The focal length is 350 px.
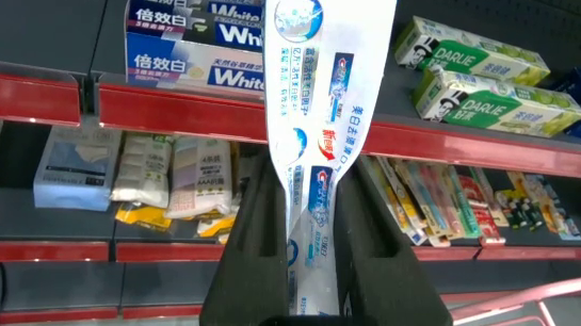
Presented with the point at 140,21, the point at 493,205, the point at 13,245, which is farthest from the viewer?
the point at 493,205

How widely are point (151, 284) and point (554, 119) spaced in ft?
3.19

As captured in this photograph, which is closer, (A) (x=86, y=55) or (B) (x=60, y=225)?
(A) (x=86, y=55)

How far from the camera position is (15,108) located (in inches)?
11.15

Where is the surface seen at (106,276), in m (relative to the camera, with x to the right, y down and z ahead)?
(-0.508, 0.312, 0.935)

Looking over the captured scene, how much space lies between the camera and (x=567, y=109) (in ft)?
1.51

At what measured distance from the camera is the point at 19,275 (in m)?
0.87

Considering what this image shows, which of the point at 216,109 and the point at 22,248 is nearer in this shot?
the point at 216,109

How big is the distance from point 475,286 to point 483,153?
43.73 inches

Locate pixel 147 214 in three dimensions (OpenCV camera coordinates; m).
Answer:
(-0.275, 0.100, 0.658)

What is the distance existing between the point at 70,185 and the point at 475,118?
64.1cm

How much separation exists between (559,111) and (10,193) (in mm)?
858

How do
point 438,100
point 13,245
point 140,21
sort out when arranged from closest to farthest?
point 140,21 < point 438,100 < point 13,245

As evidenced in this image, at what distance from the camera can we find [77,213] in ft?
2.04

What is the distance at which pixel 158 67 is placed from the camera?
11.25 inches

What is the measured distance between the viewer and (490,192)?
1.04m

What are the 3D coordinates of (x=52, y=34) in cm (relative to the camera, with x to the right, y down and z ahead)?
(-21.1, -11.4, 30.0)

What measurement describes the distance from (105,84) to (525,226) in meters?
1.12

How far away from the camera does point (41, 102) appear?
286mm

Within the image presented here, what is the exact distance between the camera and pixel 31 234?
581 millimetres

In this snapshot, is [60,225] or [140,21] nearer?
[140,21]

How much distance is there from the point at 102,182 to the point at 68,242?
0.12 m

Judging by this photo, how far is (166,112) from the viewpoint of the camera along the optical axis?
1.038 ft
